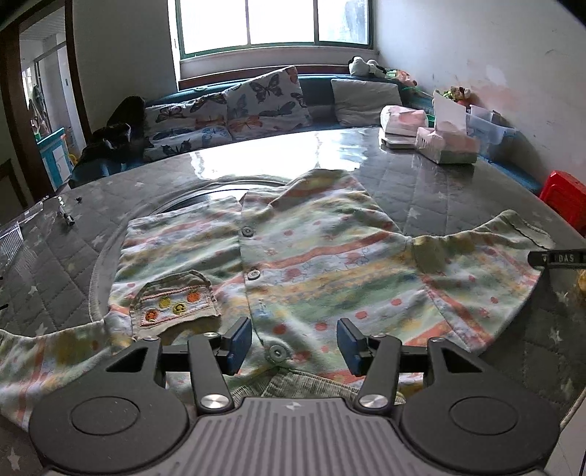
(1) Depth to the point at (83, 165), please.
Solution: Approximately 106.4 cm
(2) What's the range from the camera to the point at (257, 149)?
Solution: Approximately 53.3 cm
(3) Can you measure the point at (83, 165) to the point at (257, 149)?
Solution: Approximately 120.5 cm
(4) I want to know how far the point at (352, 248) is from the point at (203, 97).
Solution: Approximately 181.4 cm
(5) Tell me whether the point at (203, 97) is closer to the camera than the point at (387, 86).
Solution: Yes
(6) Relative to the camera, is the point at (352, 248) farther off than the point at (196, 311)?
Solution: Yes
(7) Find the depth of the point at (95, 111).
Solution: Approximately 144.8 cm
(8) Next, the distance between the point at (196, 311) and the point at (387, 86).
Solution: Approximately 231.2 cm
